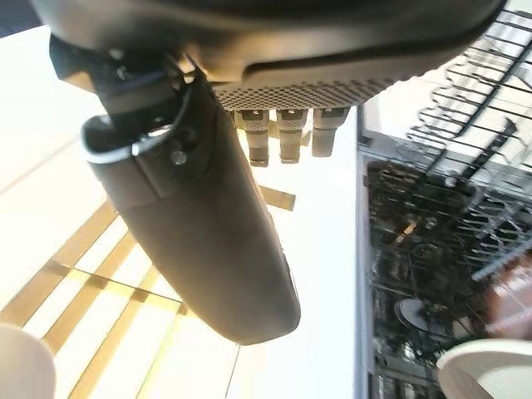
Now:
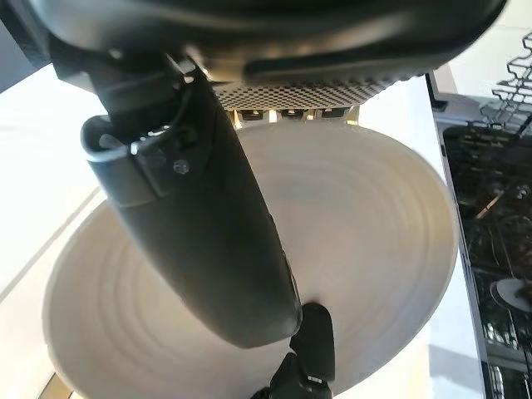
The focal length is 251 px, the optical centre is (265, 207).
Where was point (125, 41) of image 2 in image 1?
on the gripper
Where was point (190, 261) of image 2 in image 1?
on the gripper
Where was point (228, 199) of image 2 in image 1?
on the gripper
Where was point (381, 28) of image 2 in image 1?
on the gripper
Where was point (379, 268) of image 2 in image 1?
hidden
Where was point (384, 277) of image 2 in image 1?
hidden
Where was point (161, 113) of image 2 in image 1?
on the gripper
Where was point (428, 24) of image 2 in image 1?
on the gripper
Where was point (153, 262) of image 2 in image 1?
on the gripper
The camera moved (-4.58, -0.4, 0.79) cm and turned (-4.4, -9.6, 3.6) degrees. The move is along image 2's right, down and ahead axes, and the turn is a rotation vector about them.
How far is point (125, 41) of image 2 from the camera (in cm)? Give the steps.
Same point in image 1: it moves with the camera, so can't triangulate
Estimated depth ≈ 4.3 cm
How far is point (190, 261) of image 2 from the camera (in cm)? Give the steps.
Same point in image 1: it moves with the camera, so can't triangulate
Estimated depth ≈ 6.8 cm
